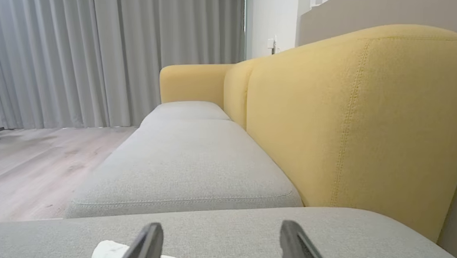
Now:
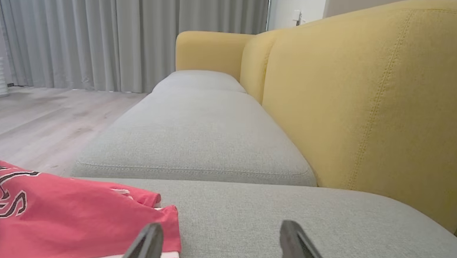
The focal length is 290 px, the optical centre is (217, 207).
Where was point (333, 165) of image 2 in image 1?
[315, 183]
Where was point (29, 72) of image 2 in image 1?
[18, 115]
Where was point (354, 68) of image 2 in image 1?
[323, 94]
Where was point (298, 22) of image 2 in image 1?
[273, 50]
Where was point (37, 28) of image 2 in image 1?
[25, 73]
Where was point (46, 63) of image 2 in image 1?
[35, 105]
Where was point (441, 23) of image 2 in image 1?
[397, 49]
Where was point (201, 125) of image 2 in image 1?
[188, 156]
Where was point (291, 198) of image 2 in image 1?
[276, 220]
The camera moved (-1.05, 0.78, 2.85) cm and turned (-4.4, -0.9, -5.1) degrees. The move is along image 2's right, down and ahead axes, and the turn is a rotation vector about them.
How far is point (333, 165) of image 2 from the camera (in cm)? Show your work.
Match in image 1: (315, 183)
Lens distortion: small
With the camera's turn undone = (315, 183) rotated by (4.4, 0.9, 5.1) degrees = (324, 169)
Disparity in x = 324 - 333 = -9 px, too small to triangulate
Depth by eye ~ 63.9 cm
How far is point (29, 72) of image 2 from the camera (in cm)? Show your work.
Match in image 1: (18, 115)
Lens distortion: small
With the camera's turn undone = (18, 115) rotated by (4.4, 0.9, 5.1) degrees = (29, 73)
Disparity in y = 73 - 72 = 1 px, too small to triangulate
Depth by eye ~ 342.5 cm
